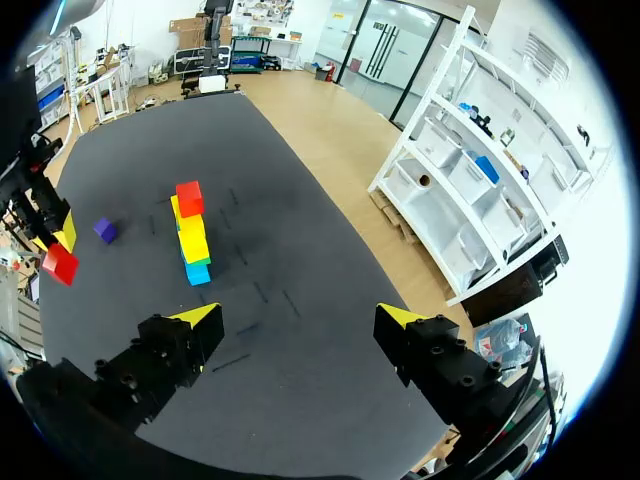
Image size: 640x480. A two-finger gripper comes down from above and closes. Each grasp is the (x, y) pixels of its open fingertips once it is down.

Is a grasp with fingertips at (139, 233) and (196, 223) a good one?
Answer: No

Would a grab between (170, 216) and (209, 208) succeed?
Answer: Yes

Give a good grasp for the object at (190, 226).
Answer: [[160, 220], [220, 213]]

